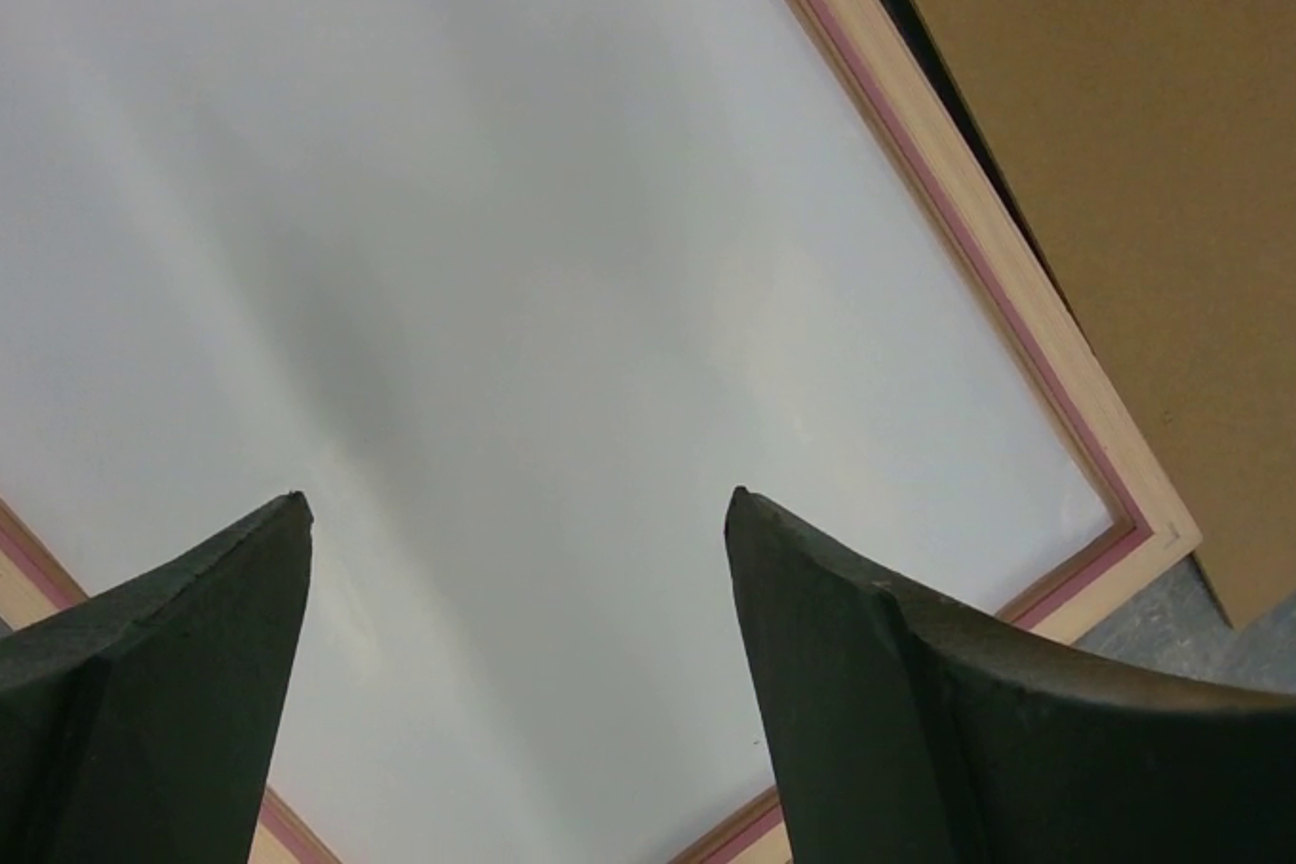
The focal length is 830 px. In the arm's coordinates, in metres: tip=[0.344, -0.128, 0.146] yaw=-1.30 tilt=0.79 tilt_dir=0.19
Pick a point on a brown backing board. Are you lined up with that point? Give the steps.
Brown backing board: pixel (1137, 59)
Going straight down, the gripper lands at: (494, 427)
Offset right in the picture ≈ 0.214 m
Offset up in the picture ≈ 0.121 m
Picture right, in the arm's axes = (cos(yaw), sin(yaw)) = (cos(-1.30), sin(-1.30)) = (0.267, -0.964)
Picture up, in the arm's axes = (-sin(yaw), cos(yaw)) = (0.964, 0.267)
Move = offset right · picture right + offset up · picture up = 0.214 · (0.267, -0.964) + 0.121 · (0.964, 0.267) = (0.174, -0.174) m
Goal = tip + move = (0.344, -0.128) + (0.174, -0.174) = (0.518, -0.302) m
Length of the move = √(0.174² + (-0.174)²) = 0.246 m
Lined up (within 0.02 m)? 0.246 ≥ 0.02, so no
